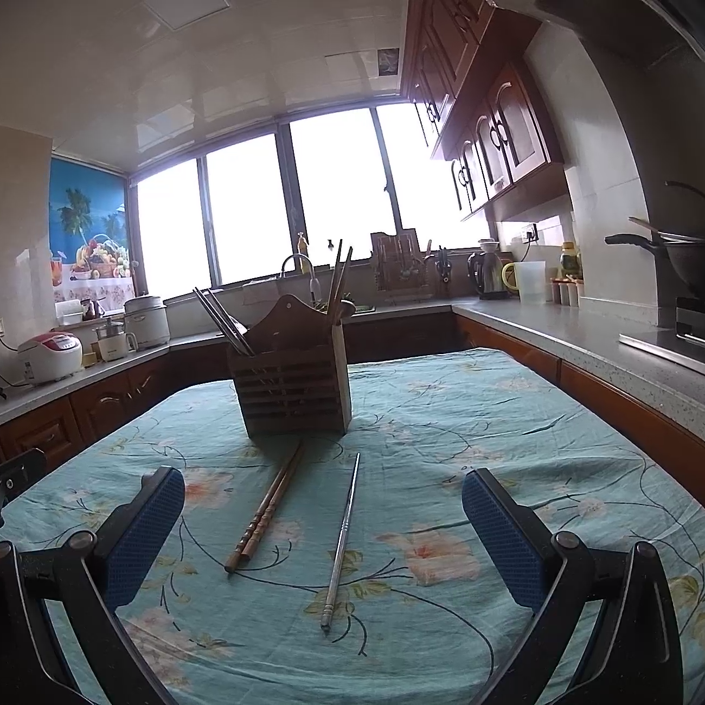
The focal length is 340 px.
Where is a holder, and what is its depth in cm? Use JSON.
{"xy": [295, 393], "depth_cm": 42.9}
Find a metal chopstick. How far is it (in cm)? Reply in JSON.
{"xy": [343, 537], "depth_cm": 23.2}
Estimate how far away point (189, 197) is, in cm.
215.4
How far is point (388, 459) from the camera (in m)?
0.34
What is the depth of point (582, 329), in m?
0.53
